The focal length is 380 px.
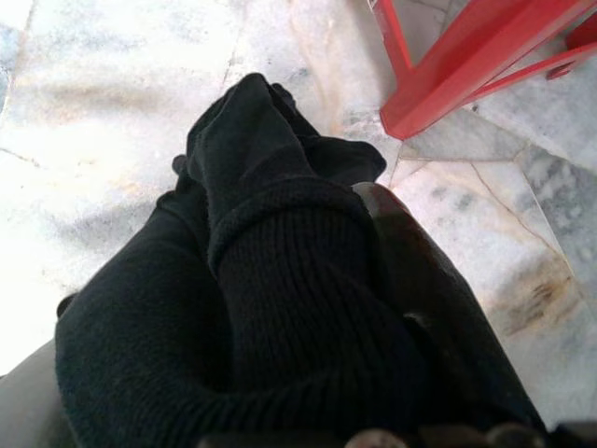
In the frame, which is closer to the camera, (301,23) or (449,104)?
(449,104)

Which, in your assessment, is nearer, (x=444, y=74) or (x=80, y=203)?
(x=444, y=74)

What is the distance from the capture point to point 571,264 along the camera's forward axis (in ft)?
2.428

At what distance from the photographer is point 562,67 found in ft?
2.169

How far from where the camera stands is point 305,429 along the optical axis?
0.061 meters

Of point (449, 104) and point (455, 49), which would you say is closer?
point (455, 49)

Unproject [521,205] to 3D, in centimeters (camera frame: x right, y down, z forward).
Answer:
(41.3, -2.6, 71.0)

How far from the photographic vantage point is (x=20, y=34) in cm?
58.2

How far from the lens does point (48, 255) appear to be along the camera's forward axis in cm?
60.3

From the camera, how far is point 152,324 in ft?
0.225

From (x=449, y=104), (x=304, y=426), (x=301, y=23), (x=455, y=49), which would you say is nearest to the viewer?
(x=304, y=426)

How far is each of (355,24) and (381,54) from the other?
67mm

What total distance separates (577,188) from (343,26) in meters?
0.536

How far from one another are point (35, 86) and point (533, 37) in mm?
678

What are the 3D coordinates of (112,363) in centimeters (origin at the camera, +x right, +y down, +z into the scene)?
(-3.3, 2.5, 6.5)

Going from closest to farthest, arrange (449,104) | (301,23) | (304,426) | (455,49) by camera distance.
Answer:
(304,426)
(455,49)
(449,104)
(301,23)

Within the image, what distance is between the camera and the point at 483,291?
71.2 centimetres

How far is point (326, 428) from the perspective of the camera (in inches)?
2.45

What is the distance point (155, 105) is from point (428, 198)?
0.491 m

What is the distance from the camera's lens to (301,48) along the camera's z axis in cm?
63.0

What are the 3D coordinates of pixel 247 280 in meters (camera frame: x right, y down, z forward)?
(-0.009, 0.010, 0.062)

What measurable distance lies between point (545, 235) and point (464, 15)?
1.654 ft

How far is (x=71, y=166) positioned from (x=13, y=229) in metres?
0.134
